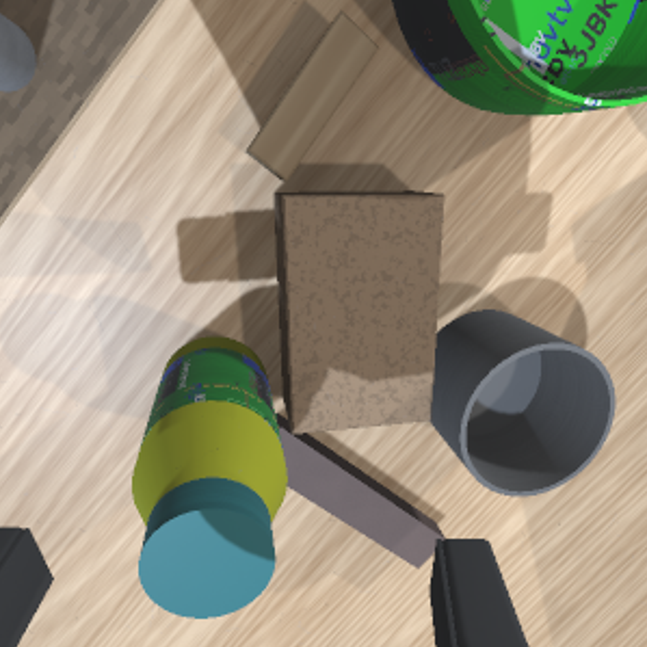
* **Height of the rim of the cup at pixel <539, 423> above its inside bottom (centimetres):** 4.7
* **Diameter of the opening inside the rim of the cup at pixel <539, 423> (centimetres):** 5.8
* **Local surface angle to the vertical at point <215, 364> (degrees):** 0
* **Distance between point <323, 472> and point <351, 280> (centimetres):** 8.9
